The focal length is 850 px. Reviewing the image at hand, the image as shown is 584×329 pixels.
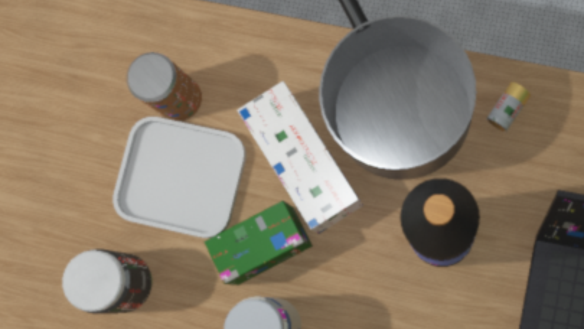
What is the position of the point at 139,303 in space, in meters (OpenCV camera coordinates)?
(-0.206, 0.190, 1.189)

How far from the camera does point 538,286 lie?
3.617ft

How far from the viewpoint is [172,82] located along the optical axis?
1.127 metres

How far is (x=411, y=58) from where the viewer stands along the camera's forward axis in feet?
3.919

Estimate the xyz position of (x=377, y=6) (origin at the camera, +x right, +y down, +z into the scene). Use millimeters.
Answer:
(204, -377, 2041)

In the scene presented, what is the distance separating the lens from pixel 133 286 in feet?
3.741

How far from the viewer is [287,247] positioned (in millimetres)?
1110

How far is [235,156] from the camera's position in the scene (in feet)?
3.997

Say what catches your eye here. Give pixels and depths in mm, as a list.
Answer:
- can (163, 87): 1127 mm
- tray (179, 176): 1228 mm
- box (258, 244): 1118 mm

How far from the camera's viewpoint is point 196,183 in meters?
1.222

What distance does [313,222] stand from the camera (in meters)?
1.115

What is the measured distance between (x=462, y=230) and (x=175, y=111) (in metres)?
0.474
